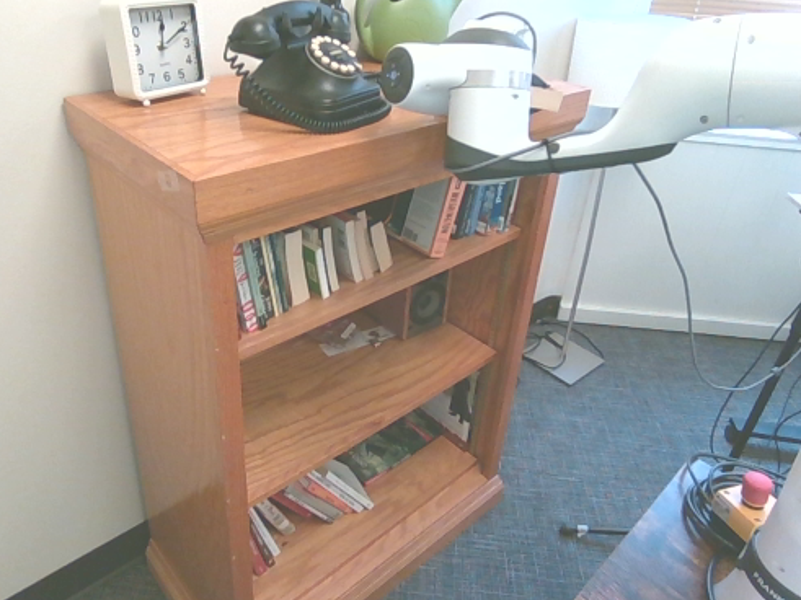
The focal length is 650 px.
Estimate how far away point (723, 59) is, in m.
0.608
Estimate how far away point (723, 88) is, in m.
0.613
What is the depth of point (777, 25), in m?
0.595
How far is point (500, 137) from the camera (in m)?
0.754
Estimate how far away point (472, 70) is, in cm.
75.1
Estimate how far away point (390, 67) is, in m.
0.803
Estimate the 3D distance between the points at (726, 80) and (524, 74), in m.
0.212
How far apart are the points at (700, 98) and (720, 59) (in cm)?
3.8
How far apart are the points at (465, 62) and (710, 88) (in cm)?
25.5
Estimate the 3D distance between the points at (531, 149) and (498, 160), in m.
0.038
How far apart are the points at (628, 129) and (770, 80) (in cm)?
12.8
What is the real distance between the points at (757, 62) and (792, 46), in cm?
2.8
